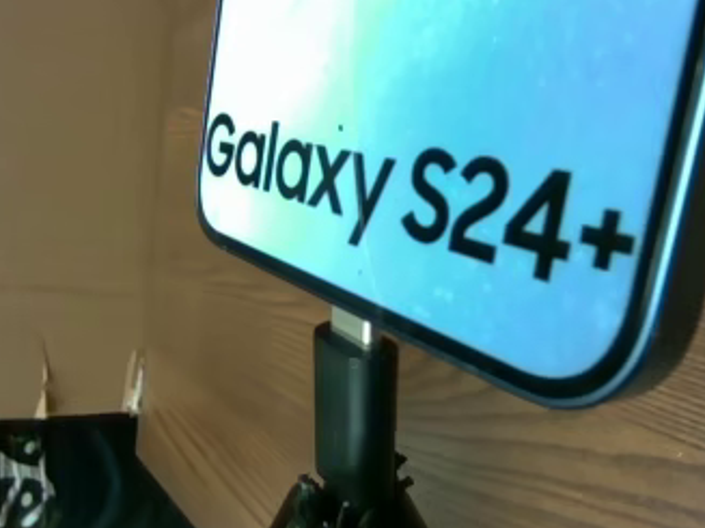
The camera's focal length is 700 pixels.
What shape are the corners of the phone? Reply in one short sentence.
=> The phone's corners are rounded.
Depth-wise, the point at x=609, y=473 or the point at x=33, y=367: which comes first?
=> point at x=609, y=473
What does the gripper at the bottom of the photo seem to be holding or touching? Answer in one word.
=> Plug
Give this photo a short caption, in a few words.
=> Phone with cable plugged in
